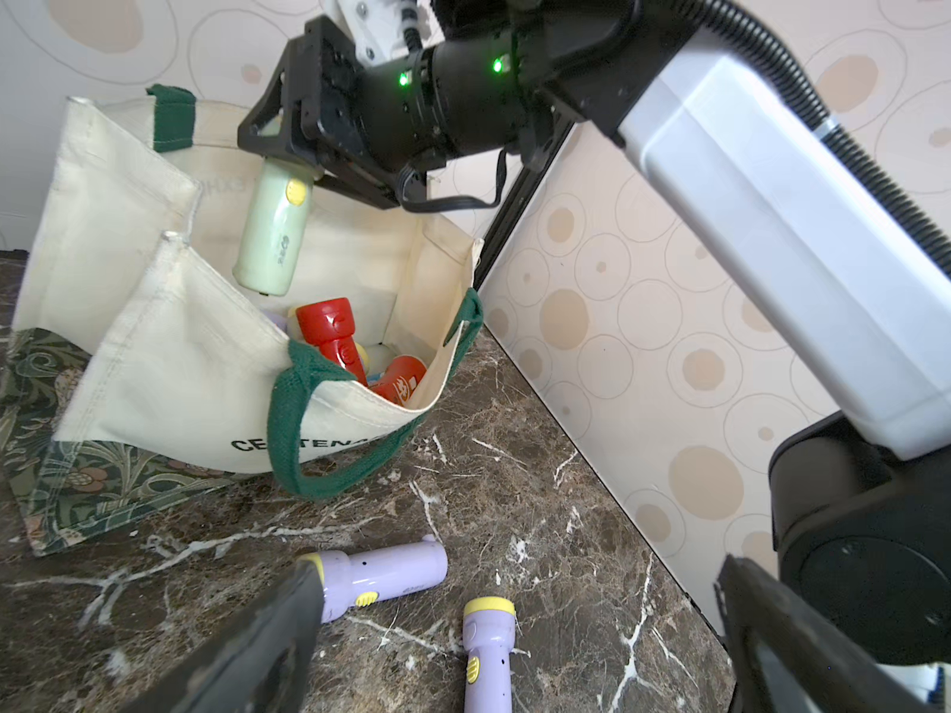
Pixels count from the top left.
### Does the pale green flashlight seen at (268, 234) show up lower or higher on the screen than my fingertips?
higher

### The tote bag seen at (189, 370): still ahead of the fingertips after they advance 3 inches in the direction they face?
yes

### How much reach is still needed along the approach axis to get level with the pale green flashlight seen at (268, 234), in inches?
7.2 inches

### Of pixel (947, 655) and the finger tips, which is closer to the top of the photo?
the finger tips

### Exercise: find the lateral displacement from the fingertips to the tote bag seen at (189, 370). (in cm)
left by 17.6 centimetres

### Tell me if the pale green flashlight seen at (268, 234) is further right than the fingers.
no

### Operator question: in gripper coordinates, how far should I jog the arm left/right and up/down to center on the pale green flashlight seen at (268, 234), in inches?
left by 5.9 inches, up by 1.6 inches

